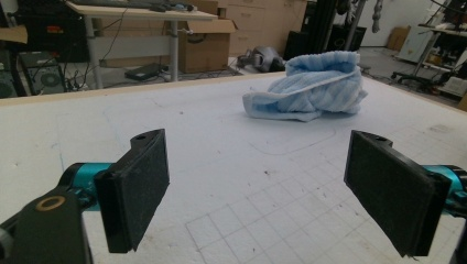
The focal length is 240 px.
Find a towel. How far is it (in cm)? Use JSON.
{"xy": [312, 87], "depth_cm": 33.7}
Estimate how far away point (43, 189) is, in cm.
19.3
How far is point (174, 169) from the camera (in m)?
0.233
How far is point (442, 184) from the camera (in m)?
0.060
